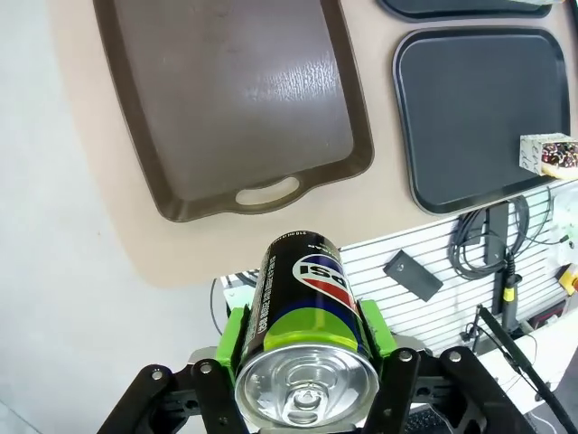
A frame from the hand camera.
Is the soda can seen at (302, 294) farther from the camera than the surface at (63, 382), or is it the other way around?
surface at (63, 382)

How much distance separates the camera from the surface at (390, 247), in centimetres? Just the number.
65.5

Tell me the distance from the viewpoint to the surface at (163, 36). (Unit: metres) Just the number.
0.324

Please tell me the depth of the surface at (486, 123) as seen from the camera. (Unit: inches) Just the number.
15.9

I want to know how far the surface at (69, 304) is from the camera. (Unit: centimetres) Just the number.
114.3

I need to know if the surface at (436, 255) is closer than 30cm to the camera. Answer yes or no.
No.

